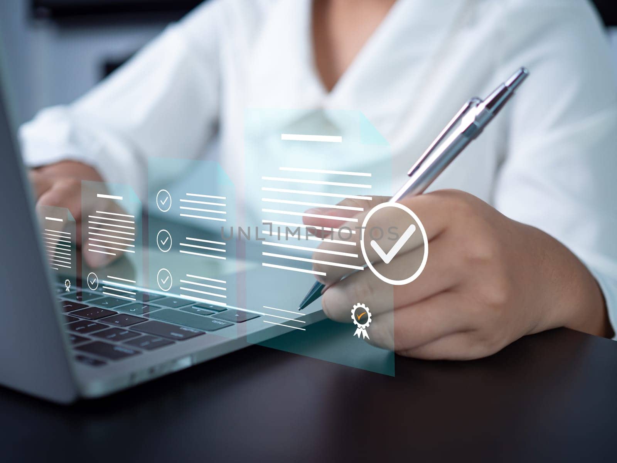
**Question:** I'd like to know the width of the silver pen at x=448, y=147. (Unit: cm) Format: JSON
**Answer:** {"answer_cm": 1.1}

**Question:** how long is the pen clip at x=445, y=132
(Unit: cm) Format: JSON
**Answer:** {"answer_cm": 4.3}

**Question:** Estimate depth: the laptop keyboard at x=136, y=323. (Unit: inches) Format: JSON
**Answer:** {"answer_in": 11.6}

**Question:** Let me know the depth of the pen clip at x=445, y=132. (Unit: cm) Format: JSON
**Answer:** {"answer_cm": 29.3}

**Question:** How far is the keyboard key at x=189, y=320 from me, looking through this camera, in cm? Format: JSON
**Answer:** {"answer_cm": 29.9}

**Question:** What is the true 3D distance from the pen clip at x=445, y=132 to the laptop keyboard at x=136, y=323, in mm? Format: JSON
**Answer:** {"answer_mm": 151}

